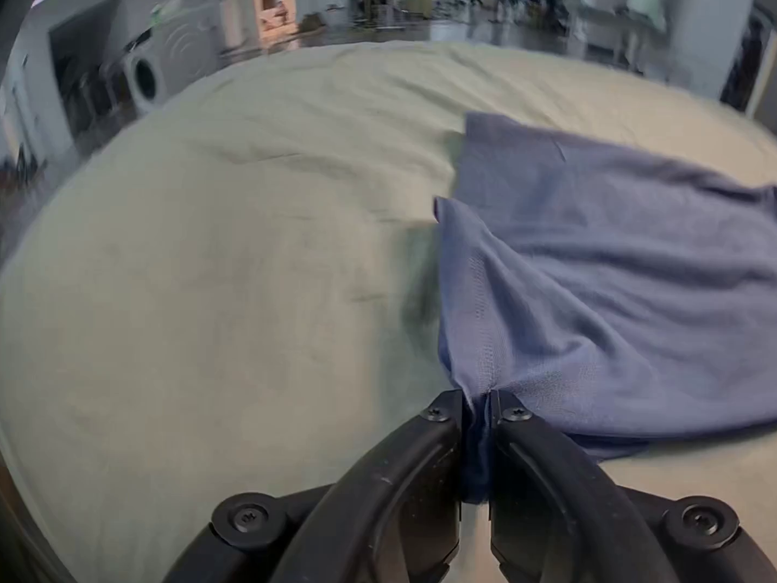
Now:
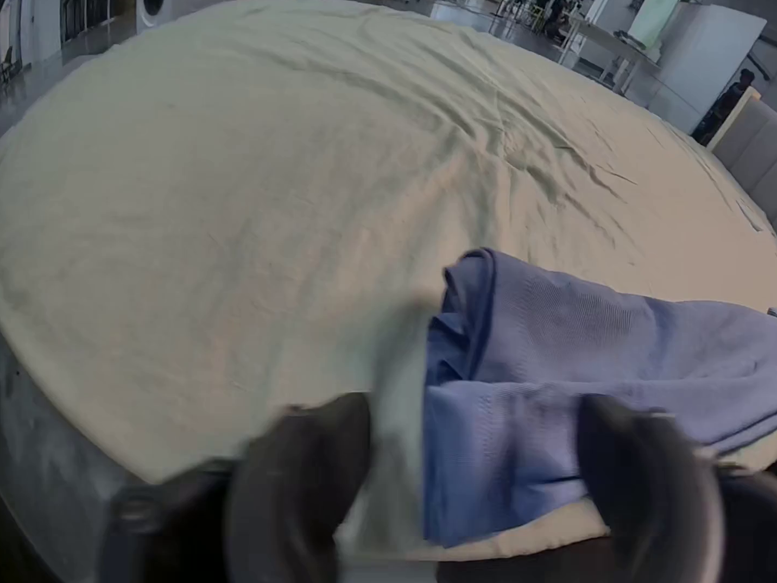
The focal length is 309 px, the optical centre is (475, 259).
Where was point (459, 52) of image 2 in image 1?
[444, 76]
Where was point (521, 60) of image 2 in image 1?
[523, 64]
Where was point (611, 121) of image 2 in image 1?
[645, 116]
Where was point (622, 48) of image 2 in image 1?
[626, 23]
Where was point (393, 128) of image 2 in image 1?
[339, 236]
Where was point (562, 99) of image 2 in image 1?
[582, 103]
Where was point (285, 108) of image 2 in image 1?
[212, 235]
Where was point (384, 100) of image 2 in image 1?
[332, 186]
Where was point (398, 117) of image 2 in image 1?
[347, 213]
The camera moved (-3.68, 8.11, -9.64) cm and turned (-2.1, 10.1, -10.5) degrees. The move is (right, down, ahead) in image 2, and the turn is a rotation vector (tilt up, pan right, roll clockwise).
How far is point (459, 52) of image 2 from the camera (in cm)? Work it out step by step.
In image 1: (444, 76)
Lens distortion: too large to triangulate
Estimated depth ≈ 51.4 cm
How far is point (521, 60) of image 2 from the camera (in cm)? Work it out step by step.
In image 1: (523, 64)
Lens distortion: too large to triangulate
Estimated depth ≈ 67.2 cm
